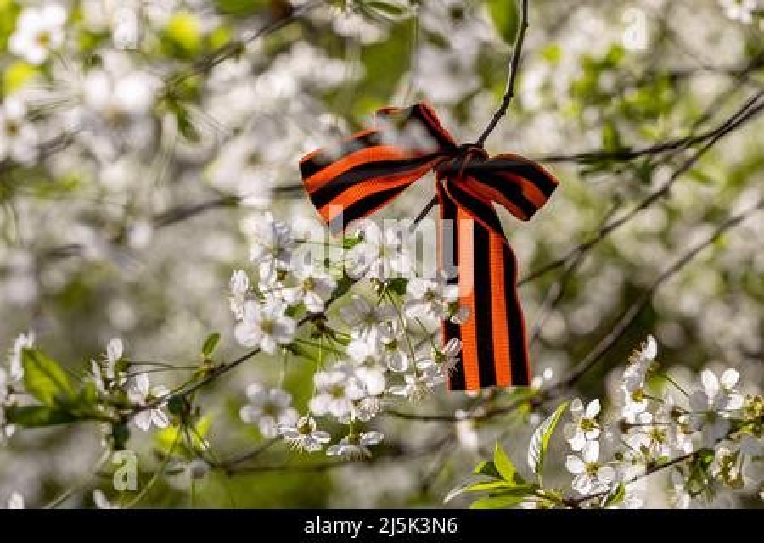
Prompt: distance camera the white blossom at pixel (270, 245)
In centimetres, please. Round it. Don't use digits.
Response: fifty centimetres

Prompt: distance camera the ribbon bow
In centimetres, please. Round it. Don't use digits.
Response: fifty-five centimetres

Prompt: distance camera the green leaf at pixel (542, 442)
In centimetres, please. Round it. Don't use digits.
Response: fifty-five centimetres

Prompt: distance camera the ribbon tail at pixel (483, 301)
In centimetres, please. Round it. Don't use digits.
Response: fifty-five centimetres

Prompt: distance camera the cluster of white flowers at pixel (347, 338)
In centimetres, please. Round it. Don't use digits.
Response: fifty-two centimetres

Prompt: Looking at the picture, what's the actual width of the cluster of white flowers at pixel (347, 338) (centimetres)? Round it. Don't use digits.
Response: nine centimetres

